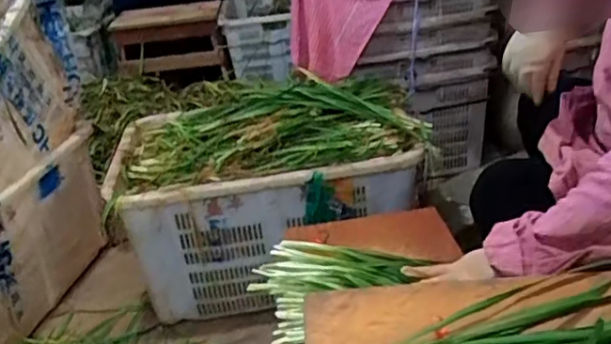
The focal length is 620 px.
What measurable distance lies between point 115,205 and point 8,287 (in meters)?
0.34

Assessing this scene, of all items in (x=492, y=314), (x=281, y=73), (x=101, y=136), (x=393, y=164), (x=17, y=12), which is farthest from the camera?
(x=281, y=73)

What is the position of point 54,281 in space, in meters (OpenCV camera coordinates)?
(-0.592, 0.258, 1.455)

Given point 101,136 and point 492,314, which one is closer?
point 492,314

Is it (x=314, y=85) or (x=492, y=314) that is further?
(x=314, y=85)

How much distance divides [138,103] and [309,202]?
101.2 centimetres

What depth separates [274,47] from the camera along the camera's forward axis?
2.16 m

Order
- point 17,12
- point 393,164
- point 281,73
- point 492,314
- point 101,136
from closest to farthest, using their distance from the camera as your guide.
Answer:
point 492,314
point 393,164
point 17,12
point 101,136
point 281,73

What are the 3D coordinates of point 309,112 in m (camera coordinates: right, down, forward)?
(0.008, -0.119, 1.236)

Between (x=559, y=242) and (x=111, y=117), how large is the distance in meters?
1.59

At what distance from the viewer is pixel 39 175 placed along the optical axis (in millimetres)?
1353

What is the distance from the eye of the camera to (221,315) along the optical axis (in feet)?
4.49

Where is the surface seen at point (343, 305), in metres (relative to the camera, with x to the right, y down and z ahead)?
(0.044, 0.156, 0.719)

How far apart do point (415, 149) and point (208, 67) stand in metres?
1.27

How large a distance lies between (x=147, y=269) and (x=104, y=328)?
0.593 ft

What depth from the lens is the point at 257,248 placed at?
1.26 meters

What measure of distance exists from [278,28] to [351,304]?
1545 millimetres

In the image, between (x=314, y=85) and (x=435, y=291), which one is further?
(x=314, y=85)

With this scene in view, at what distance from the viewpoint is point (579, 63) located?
1675 millimetres

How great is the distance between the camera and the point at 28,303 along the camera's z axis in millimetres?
1392

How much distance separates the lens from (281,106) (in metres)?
1.25

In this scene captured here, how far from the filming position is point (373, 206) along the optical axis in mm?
1261

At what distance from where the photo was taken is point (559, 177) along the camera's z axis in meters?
0.83
